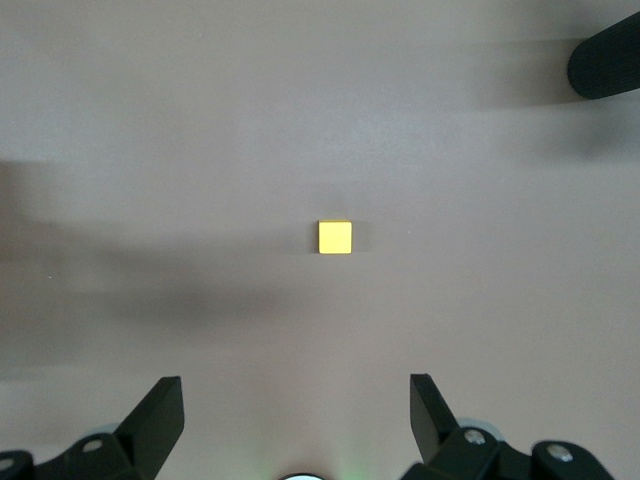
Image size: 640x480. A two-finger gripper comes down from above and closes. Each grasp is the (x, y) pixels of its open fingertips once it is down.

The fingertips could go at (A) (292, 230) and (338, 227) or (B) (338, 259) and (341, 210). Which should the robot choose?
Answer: B

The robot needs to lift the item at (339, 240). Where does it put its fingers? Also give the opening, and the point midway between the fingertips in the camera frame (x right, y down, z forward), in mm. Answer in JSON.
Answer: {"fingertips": [[313, 235], [355, 234]], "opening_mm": 69, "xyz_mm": [20, -11, 642]}

